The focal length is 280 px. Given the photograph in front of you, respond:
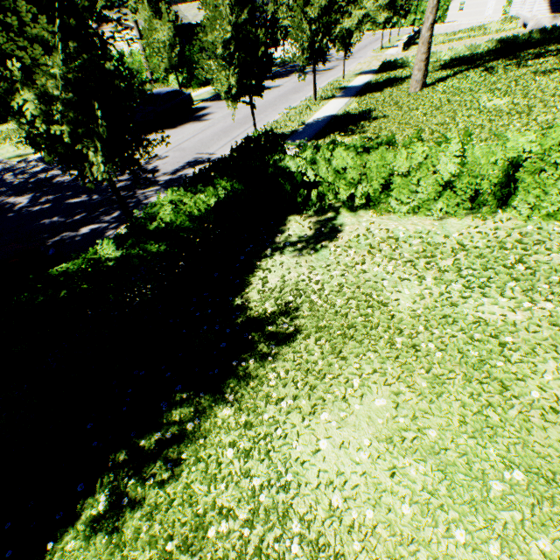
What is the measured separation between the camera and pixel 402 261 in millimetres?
5477

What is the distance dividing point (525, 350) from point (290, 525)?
3607 mm

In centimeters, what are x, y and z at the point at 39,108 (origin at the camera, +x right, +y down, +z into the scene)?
(-441, -314, 514)

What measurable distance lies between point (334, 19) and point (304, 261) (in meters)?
15.7

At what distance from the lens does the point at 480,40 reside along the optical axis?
25234 mm

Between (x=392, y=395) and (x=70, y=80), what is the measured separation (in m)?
7.16

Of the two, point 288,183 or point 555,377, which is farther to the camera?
point 288,183

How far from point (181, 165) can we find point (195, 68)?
22.3m

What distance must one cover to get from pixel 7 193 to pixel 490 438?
17.7 metres

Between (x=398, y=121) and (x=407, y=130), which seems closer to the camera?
(x=407, y=130)

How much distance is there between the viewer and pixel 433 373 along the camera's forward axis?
12.3 ft

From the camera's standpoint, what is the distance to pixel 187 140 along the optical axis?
15188 millimetres

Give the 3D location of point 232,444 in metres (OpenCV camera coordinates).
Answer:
(-0.61, 2.10, 3.59)

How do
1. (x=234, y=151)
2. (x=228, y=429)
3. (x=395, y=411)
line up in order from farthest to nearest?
1. (x=234, y=151)
2. (x=228, y=429)
3. (x=395, y=411)

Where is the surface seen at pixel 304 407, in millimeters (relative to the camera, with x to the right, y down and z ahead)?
(323, 1711, 3764)

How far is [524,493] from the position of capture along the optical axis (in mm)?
2674

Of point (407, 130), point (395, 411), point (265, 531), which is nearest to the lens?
point (265, 531)

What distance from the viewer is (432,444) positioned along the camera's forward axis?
3164 millimetres

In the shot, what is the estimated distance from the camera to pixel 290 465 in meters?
3.24

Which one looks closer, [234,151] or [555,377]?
[555,377]

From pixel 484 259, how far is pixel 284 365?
13.3 ft

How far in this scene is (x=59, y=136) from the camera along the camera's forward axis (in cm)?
574

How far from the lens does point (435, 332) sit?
4168mm
